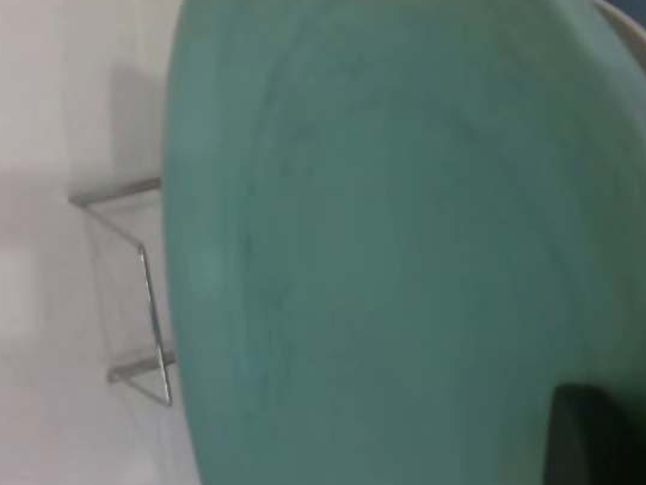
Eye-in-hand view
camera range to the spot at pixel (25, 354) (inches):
13.3
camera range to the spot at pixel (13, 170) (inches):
13.1
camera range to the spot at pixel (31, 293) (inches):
13.3
